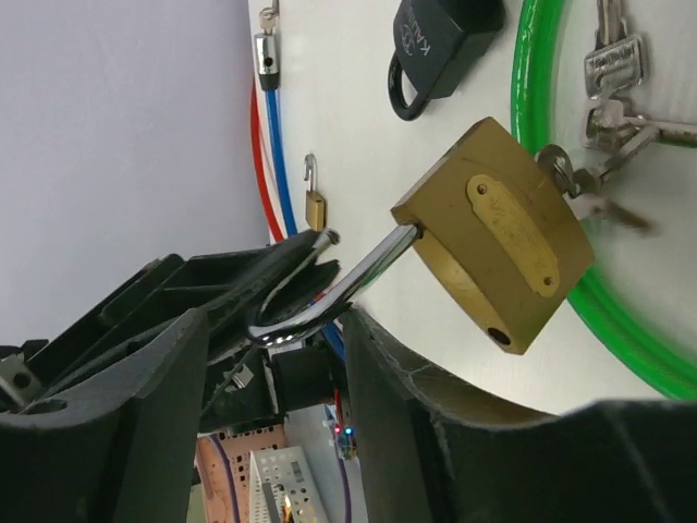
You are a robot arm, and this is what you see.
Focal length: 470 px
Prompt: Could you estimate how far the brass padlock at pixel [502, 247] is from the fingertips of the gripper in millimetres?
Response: 77 mm

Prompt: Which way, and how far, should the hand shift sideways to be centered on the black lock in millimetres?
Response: 73 mm to the right

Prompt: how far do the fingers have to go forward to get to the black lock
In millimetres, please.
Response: 125 mm

